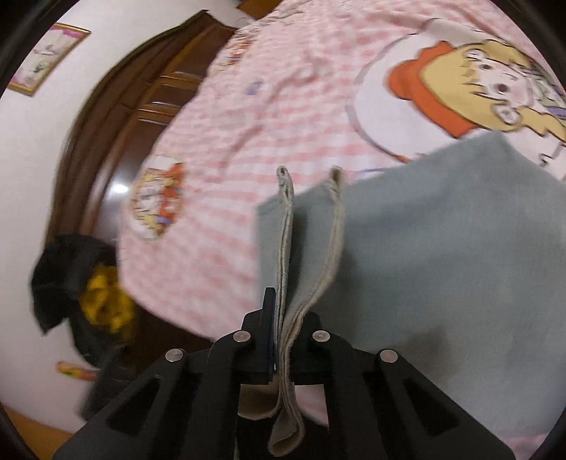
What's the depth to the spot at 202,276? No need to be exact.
0.35 meters
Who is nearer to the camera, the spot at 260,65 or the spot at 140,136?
the spot at 260,65
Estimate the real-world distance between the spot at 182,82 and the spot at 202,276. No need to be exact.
1.09 meters
